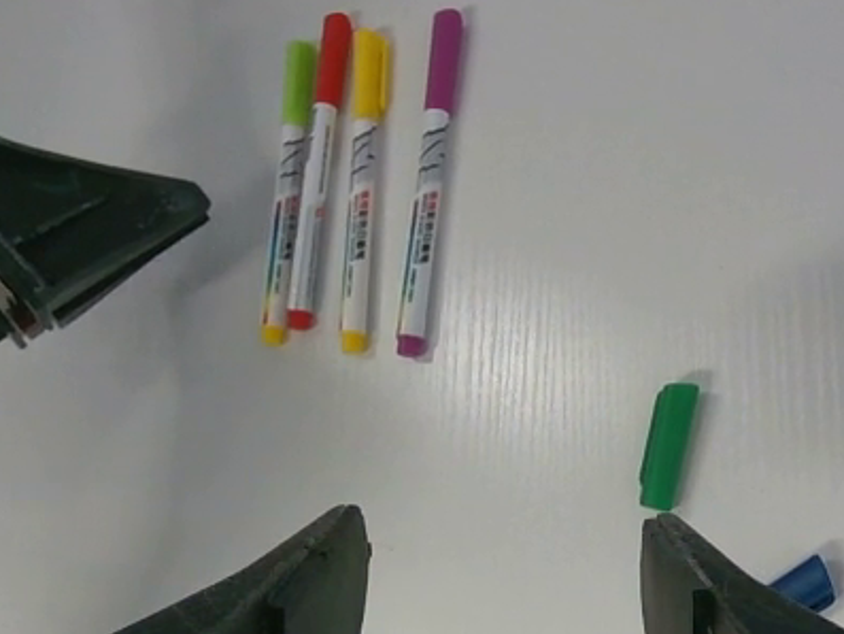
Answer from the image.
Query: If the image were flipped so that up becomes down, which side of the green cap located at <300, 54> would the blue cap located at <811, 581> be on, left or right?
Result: Right.
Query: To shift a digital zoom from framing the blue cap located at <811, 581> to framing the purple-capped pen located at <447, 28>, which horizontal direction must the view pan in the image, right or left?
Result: Left.
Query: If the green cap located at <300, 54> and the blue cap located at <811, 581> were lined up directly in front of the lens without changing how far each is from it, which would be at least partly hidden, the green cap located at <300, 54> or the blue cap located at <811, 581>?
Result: The green cap.
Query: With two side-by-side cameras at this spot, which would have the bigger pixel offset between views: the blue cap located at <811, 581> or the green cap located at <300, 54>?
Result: The blue cap.
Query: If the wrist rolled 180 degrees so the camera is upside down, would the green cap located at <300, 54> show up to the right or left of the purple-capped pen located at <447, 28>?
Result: Right.
